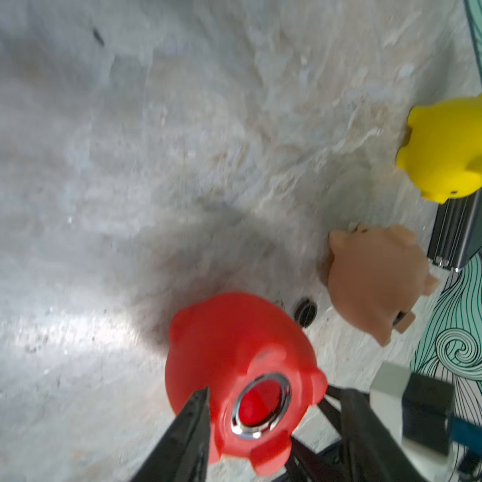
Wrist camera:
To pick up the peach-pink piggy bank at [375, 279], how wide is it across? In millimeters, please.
113 mm
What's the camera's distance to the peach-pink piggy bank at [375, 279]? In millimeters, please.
276 mm
